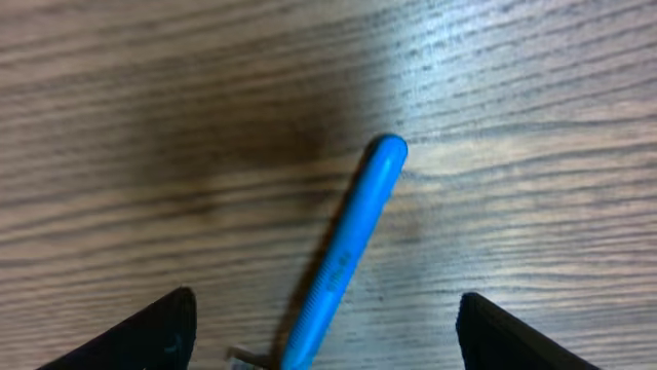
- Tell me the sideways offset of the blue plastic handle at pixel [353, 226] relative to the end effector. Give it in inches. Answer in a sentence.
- The side-to-side move that centers the gripper on the blue plastic handle at pixel [353, 226] is 0.3 inches to the right.
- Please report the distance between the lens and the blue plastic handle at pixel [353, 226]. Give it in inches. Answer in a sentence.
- The camera is separated from the blue plastic handle at pixel [353, 226] by 4.4 inches.
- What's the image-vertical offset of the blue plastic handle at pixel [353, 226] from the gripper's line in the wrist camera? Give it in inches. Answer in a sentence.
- In the wrist view, the vertical jog that puts the tool tip in line with the blue plastic handle at pixel [353, 226] is 0.4 inches up.
